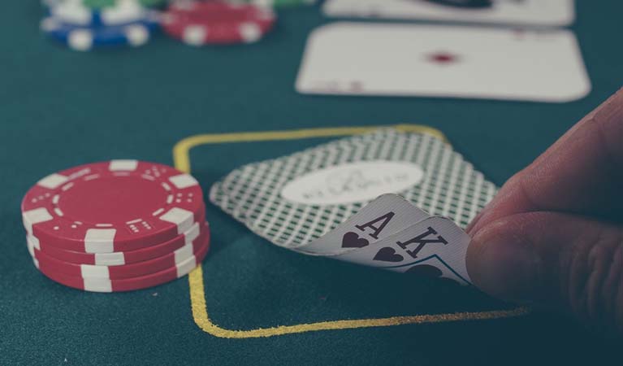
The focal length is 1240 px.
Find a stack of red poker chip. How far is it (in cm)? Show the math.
Pixel: (116, 225)
Edges: (25, 227), (207, 224)
Apparent size = sqrt((207 - 25)^2 + (227 - 224)^2) = 182 px
Physical size ≈ 4.0 cm
Depth = focal length * physical size / apparent size = 1240 * 4.0 / 182 = 27.3 cm
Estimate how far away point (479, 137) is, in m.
0.342
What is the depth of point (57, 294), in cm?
26.9
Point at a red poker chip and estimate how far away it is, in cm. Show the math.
Pixel: (121, 269)
Edges: (40, 264), (209, 241)
Apparent size = sqrt((209 - 40)^2 + (264 - 241)^2) = 171 px
Physical size ≈ 3.7 cm
Depth = focal length * physical size / apparent size = 1240 * 3.7 / 171 = 26.8 cm
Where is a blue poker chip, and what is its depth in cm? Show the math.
Pixel: (97, 33)
Edges: (41, 29), (149, 35)
Apparent size = sqrt((149 - 41)^2 + (35 - 29)^2) = 108 px
Physical size ≈ 3.5 cm
Depth = focal length * physical size / apparent size = 1240 * 3.5 / 108 = 40.2 cm
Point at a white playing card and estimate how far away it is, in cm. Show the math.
Pixel: (442, 63)
Edges: (303, 58), (583, 66)
Apparent size = sqrt((583 - 303)^2 + (66 - 58)^2) = 280 px
Physical size ≈ 8.9 cm
Depth = focal length * physical size / apparent size = 1240 * 8.9 / 280 = 39.4 cm
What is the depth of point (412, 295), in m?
0.267
